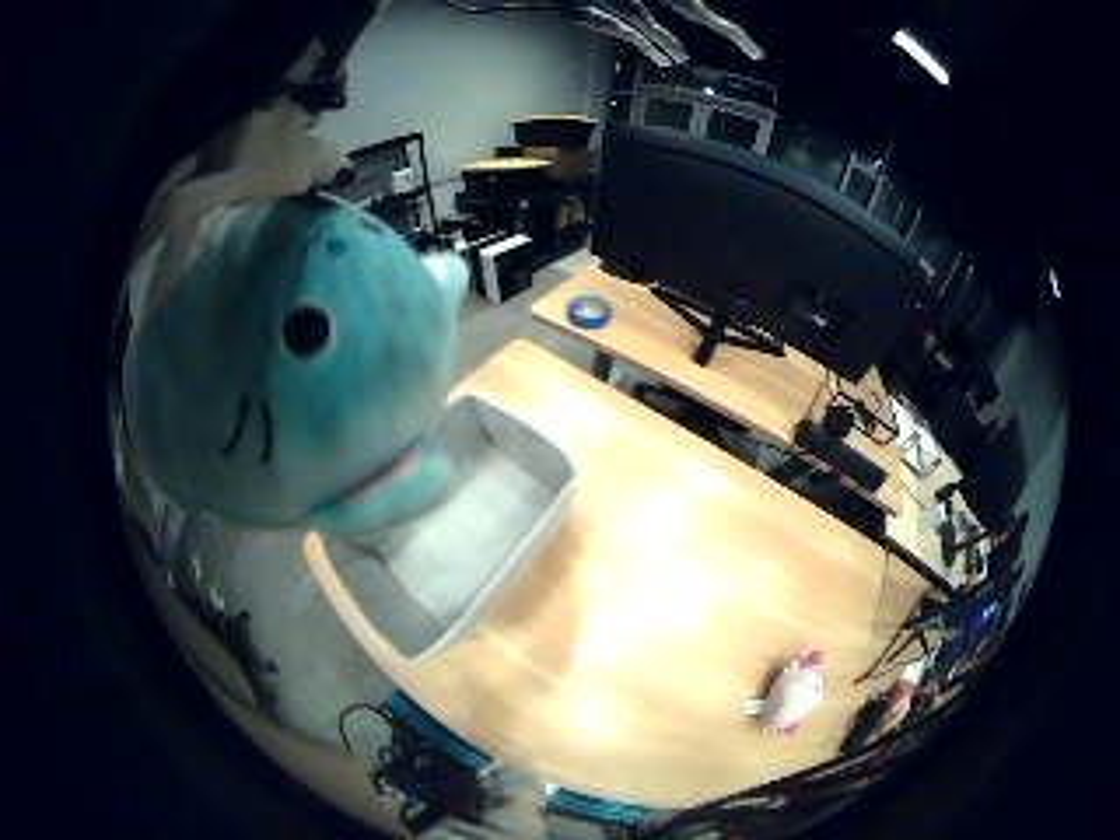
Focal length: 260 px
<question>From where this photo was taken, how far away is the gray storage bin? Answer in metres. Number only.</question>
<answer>0.323</answer>
